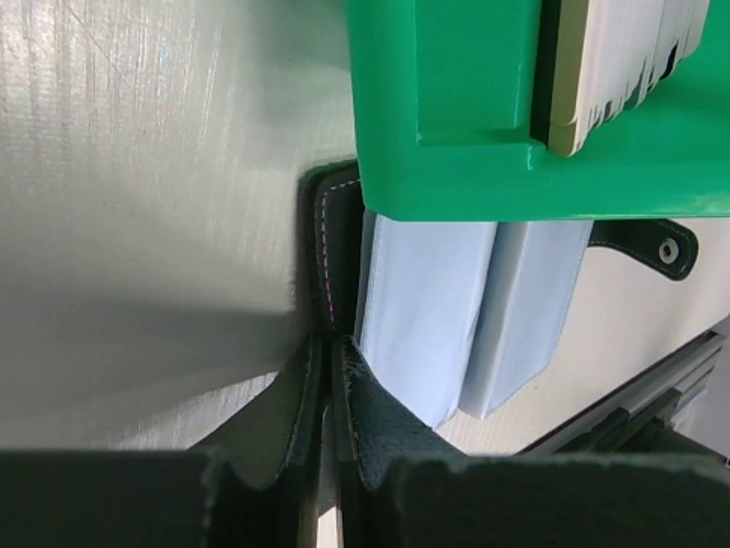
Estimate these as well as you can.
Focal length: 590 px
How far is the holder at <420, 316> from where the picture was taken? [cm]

The holder at <420, 316> sits about 16.6 cm away.

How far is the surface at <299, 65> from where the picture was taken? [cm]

It's roughly 10.8 cm from the lens.

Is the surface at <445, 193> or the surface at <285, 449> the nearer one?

Closer: the surface at <285, 449>

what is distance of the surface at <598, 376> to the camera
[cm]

Somewhere near 37.3 cm.

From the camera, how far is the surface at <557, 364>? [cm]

Its depth is about 30.3 cm.

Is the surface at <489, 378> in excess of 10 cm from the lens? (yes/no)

yes

